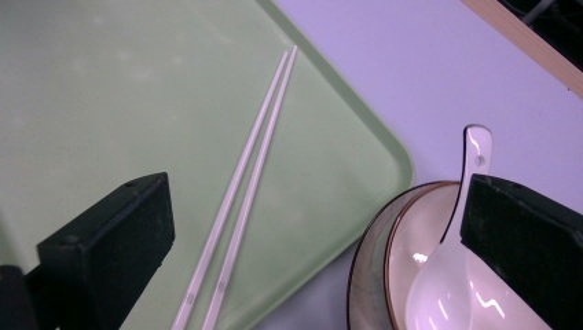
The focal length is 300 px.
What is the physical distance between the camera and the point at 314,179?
227 millimetres

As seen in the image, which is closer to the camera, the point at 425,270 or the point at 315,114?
the point at 425,270

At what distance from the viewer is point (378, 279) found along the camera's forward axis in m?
0.146

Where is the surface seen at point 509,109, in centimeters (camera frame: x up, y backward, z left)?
(5.6, -30.2, -22.2)

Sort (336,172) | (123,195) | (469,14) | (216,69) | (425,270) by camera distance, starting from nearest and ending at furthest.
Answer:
(123,195)
(425,270)
(336,172)
(216,69)
(469,14)

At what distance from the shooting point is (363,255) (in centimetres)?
17.5

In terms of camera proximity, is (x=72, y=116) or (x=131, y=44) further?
(x=131, y=44)

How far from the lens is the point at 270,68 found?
266 millimetres

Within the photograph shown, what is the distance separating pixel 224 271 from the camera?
19.0cm

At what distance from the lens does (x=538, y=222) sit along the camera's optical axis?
67mm

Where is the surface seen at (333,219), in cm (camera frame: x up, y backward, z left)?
(-4.0, -21.6, -3.1)

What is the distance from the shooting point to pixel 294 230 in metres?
0.209

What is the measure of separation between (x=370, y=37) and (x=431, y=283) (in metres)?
0.244

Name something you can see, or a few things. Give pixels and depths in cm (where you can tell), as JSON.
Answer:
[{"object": "white spoon", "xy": [455, 253], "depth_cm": 17.2}, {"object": "chopsticks", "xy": [245, 201], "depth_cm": 21.1}, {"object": "bowl", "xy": [395, 275]}]

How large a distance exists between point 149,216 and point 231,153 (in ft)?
0.492

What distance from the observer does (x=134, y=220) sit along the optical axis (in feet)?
0.228

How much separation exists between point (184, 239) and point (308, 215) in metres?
0.085

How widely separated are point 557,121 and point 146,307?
40.5 centimetres
